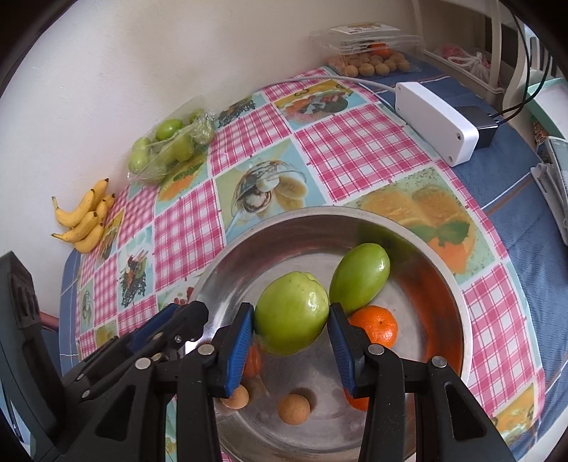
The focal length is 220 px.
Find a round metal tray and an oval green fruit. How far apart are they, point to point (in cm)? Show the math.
Round metal tray: at (421, 292), depth ≈ 14.0 cm
Oval green fruit: at (361, 273), depth ≈ 14.3 cm
Offset in the image plane ≈ 5.2 cm
Depth offset = 14.3 − 14.0 = 0.3 cm
Straight-line distance = √(offset in the image plane² + depth offset²) = √(5.2² + 0.3²) = 5.2 cm
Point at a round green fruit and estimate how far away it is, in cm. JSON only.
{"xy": [168, 127], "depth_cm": 30.1}
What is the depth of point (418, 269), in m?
0.138
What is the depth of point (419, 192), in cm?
17.8
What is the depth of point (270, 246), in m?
0.193
